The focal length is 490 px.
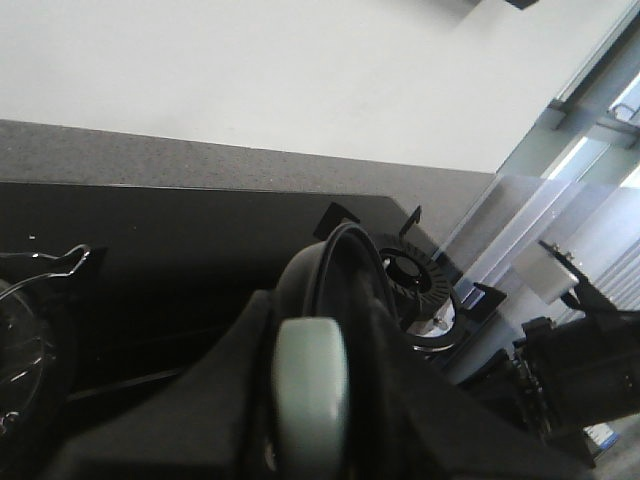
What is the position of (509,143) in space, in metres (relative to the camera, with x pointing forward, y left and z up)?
(1.041, -0.399, 0.157)

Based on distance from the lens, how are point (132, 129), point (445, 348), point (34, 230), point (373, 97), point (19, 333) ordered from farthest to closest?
point (373, 97) > point (132, 129) > point (445, 348) > point (34, 230) > point (19, 333)

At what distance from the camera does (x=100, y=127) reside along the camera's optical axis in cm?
54.3

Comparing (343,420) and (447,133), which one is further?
(447,133)

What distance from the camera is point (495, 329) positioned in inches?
23.41

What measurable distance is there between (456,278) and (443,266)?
0.076 ft

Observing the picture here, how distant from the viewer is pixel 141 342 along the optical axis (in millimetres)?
357

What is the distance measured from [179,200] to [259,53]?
0.656 ft

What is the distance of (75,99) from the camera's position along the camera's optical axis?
19.92 inches

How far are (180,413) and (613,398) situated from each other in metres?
0.306

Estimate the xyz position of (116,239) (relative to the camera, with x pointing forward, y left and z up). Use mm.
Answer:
(429, 178, -19)

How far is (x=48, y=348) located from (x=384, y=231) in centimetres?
45.6

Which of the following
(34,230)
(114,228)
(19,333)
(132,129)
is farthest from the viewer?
(132,129)

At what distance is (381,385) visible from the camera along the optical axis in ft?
0.273

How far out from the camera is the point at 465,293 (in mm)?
638

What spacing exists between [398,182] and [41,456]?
2.173 feet

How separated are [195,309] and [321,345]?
0.330 meters

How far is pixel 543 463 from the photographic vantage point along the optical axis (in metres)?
0.061

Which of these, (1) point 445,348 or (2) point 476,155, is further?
(2) point 476,155

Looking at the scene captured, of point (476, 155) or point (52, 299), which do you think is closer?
point (52, 299)

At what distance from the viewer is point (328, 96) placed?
0.682 m

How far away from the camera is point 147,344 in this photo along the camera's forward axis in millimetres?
358

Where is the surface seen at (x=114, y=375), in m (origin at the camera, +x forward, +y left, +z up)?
(0.330, 0.138, -0.105)
